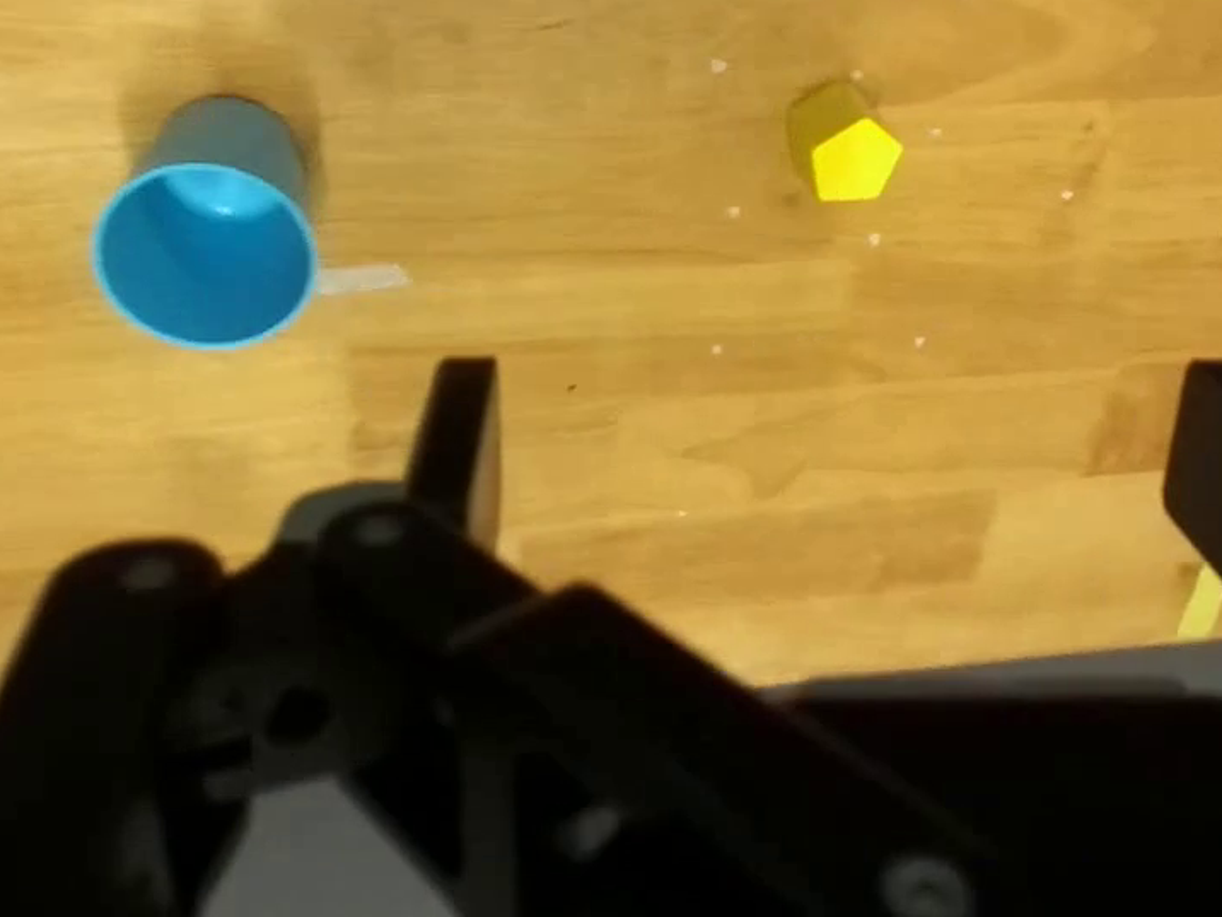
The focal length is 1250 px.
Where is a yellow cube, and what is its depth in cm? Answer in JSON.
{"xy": [849, 147], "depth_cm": 53.9}
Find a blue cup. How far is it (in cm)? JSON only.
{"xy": [209, 221], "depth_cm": 52.9}
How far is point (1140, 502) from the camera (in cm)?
73.5
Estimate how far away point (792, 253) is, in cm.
60.3
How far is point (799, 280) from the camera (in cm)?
61.2
